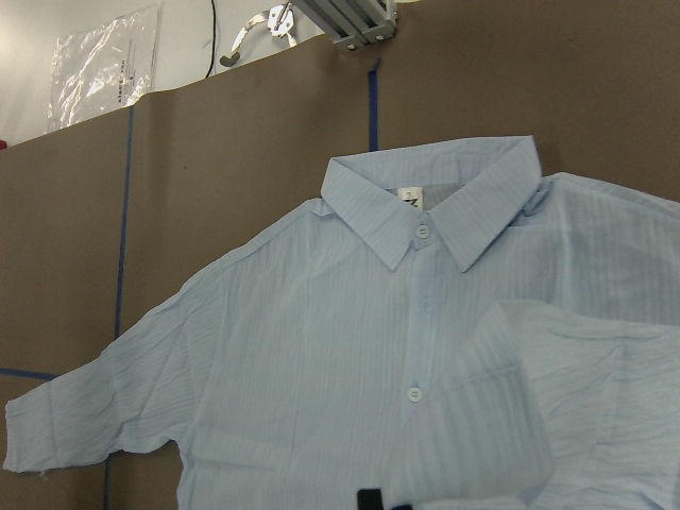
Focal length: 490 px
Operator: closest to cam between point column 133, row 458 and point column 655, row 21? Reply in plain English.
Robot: The nearer to the camera, of point column 133, row 458 and point column 655, row 21, is point column 655, row 21.
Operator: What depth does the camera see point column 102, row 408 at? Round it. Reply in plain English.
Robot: Along the camera's viewing axis, point column 102, row 408 is 26 in out.
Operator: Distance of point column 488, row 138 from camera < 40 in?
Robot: Yes
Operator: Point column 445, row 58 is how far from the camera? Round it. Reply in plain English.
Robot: By my estimate, point column 445, row 58 is 18 in from the camera.
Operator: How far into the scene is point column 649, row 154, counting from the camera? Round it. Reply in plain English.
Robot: Seen from the camera, point column 649, row 154 lies at a depth of 15 in.
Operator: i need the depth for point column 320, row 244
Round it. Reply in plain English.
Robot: In camera coordinates, point column 320, row 244 has a depth of 20 in.
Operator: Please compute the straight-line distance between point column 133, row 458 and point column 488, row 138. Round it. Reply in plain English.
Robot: distance from point column 133, row 458 to point column 488, row 138 is roughly 22 in
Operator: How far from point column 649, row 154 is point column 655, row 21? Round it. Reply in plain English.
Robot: Point column 655, row 21 and point column 649, row 154 sit about 4 in from each other.
